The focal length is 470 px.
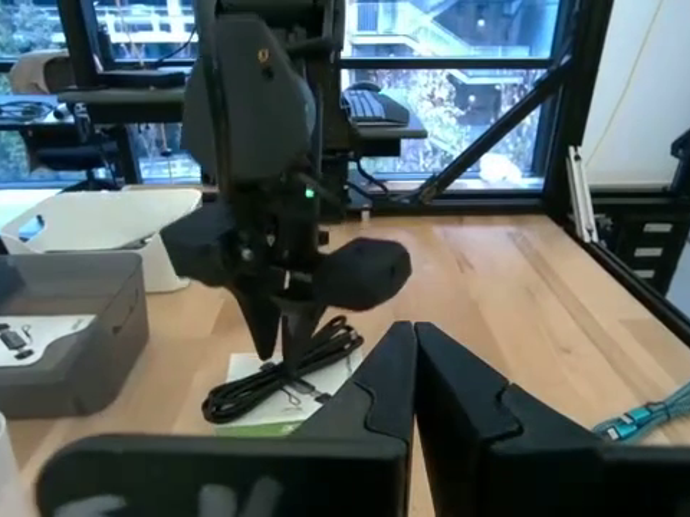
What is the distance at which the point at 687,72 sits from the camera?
8.652 feet

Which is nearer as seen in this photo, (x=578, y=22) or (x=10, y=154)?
(x=578, y=22)

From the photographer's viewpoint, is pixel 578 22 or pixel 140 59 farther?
pixel 140 59

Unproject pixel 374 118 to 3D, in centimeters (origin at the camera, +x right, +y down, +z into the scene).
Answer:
(6.7, -31.9, 106.1)

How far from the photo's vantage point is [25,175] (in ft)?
11.11

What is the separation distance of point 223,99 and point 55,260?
33.1 centimetres

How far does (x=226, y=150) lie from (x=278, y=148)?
0.088 feet

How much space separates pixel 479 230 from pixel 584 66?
0.27 metres

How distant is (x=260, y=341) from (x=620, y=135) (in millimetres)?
3130

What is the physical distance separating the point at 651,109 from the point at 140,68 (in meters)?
2.87

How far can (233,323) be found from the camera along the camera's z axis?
1.593 ft

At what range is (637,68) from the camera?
263.7 centimetres

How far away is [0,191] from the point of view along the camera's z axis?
11.346 feet

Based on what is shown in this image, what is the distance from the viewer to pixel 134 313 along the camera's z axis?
1.378 feet

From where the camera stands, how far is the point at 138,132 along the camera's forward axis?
2256 mm

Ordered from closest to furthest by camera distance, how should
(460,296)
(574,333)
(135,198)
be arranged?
(574,333) < (460,296) < (135,198)

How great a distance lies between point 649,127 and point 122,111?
2.99 m

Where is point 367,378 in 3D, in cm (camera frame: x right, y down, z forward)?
(0.4, 2.0, 7.5)

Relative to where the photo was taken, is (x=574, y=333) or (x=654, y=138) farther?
(x=654, y=138)

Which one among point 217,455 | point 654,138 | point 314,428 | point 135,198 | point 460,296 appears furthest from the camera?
point 654,138

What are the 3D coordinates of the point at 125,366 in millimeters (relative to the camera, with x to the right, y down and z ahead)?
(-191, 94, 407)

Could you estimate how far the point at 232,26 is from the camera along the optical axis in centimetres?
22.6

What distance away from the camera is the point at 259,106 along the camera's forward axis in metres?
0.23
